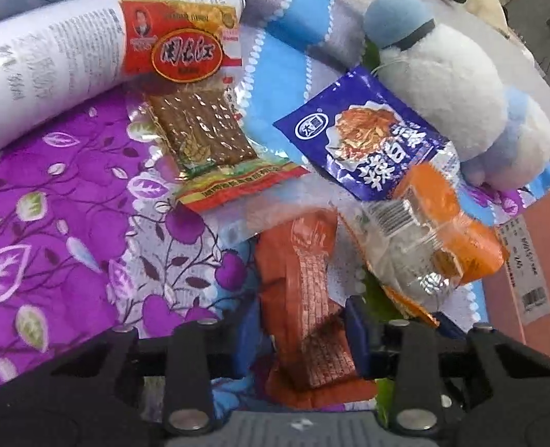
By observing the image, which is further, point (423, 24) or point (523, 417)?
point (423, 24)

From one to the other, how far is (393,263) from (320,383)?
88mm

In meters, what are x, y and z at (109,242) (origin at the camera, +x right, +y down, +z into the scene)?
(-0.074, 0.009, 0.161)

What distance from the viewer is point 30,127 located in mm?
154

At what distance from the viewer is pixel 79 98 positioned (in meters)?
0.173

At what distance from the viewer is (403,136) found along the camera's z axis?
0.271m

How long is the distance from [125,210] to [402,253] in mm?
149

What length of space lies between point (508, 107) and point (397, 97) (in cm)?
13.9

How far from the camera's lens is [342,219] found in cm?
22.6

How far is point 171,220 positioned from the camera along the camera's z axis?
0.614 ft

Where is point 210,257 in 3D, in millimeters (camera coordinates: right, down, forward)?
(-32, 17, 191)

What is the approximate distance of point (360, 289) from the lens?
0.227 metres

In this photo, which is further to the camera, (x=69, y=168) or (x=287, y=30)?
(x=287, y=30)

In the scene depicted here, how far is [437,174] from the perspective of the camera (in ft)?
0.782

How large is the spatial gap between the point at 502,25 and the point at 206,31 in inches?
42.74

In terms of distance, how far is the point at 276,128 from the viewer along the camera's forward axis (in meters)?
0.259

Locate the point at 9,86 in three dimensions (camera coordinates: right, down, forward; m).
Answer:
(-0.114, -0.056, 0.127)

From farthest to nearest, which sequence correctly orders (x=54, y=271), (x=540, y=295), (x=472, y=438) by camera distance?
1. (x=540, y=295)
2. (x=54, y=271)
3. (x=472, y=438)

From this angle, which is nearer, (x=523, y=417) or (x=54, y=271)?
(x=523, y=417)

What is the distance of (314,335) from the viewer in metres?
0.162

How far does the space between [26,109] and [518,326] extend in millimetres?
343

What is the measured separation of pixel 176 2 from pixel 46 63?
0.305ft

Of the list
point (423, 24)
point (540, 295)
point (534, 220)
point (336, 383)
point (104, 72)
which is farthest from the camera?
point (423, 24)
